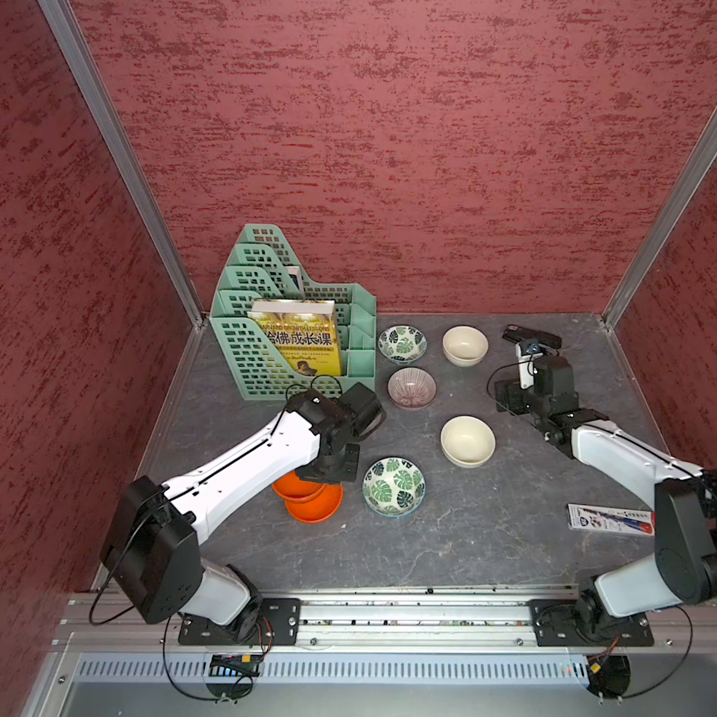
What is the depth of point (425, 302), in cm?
125.0
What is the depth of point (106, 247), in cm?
86.9
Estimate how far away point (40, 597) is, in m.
0.70
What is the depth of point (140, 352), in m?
0.99
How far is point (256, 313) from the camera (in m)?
0.86
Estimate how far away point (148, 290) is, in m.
1.04
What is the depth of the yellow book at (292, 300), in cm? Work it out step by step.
Physical size ≈ 16.7 cm
Edges: (252, 300), (333, 299)
Size in pixels = √((333 - 252)² + (300 - 299)²) = 81 px
Focal length ≈ 430 px
Depth = focal length · physical size / size in pixels = 430 · 16.7 / 81 = 88.7 cm
